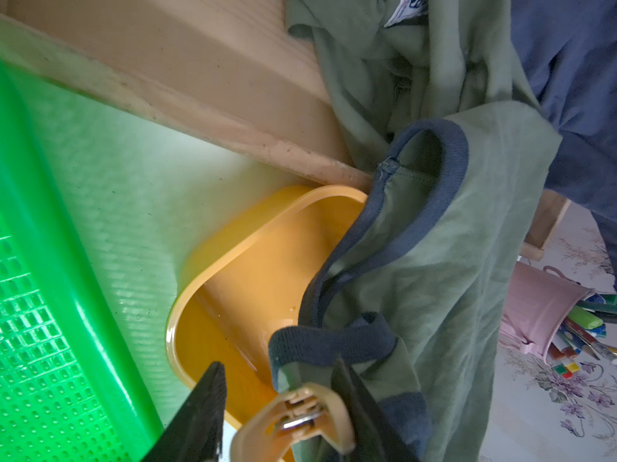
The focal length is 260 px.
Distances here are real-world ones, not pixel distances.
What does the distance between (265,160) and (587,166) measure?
0.306 metres

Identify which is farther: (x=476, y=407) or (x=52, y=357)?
(x=476, y=407)

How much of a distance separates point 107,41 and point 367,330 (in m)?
0.208

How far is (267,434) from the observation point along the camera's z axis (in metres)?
0.090

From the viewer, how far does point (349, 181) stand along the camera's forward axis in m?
0.184

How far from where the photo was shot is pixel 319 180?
174 millimetres

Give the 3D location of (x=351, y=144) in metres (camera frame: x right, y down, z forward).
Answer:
(0.034, -0.068, 0.220)

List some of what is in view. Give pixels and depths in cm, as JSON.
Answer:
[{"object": "tan wooden clothespin", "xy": [296, 412], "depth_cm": 9.5}]

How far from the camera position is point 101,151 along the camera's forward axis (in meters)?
0.146

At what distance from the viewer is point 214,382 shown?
8.0 centimetres

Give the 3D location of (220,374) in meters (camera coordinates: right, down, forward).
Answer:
(-0.030, 0.045, 0.085)

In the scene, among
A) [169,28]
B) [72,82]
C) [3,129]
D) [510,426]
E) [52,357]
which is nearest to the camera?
[3,129]

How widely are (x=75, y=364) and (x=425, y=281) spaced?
9.91 inches

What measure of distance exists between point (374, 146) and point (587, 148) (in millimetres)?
206

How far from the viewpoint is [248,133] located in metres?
0.138

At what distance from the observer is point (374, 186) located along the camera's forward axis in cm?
18.0

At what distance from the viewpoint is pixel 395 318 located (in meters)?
0.178

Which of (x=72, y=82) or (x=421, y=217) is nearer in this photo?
(x=72, y=82)
